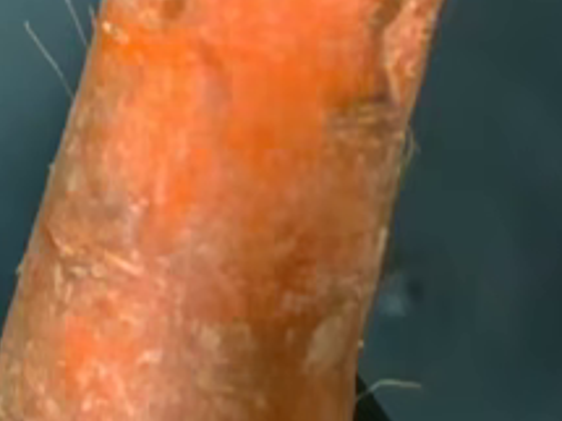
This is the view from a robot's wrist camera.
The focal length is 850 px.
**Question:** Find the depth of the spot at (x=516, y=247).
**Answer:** Roughly 160 millimeters from the viewpoint.

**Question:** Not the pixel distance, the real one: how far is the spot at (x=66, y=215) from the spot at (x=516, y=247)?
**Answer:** Roughly 109 millimeters in a straight line.

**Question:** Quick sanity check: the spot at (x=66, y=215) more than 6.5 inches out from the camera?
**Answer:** no

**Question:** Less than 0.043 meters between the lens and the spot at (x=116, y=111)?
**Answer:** no

